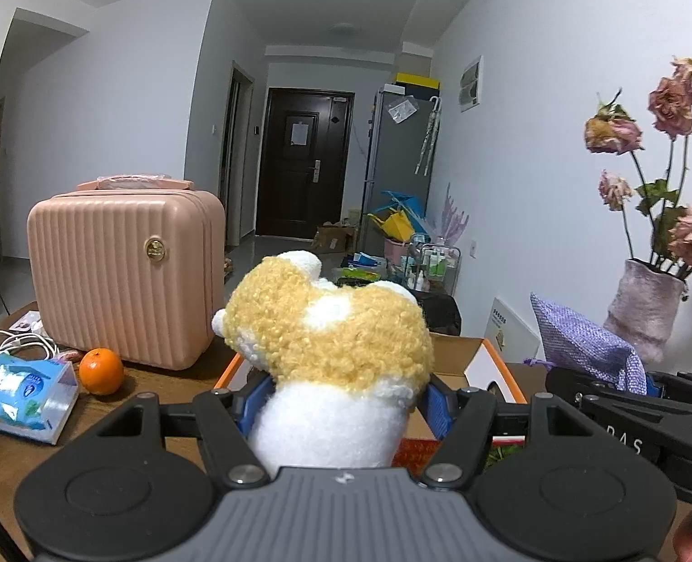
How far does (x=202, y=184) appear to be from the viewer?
2802mm

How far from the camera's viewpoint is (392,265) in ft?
8.836

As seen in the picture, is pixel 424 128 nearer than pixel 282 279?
No

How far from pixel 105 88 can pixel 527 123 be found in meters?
3.179

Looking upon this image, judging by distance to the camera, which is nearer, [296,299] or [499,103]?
[296,299]

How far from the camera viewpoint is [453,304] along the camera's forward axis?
1.157m

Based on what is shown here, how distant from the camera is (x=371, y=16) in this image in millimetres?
2676

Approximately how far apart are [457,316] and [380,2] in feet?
9.744

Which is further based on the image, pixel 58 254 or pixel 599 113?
pixel 58 254

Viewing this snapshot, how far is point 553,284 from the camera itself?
102.0cm

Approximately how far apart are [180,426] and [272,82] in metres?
4.981

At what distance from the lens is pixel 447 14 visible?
7.092 feet

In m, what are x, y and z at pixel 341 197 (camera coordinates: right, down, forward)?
(-0.070, -1.177, 4.671)

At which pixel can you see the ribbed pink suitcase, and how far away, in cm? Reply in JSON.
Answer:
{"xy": [126, 274], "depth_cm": 36.2}

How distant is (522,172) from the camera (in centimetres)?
129.1

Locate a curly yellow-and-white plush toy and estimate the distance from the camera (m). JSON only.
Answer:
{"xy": [330, 351], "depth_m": 0.116}

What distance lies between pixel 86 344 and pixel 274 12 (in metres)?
3.738

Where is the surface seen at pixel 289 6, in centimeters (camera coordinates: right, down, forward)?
(-57.2, -279.0, 257.2)

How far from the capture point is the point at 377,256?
3067 mm
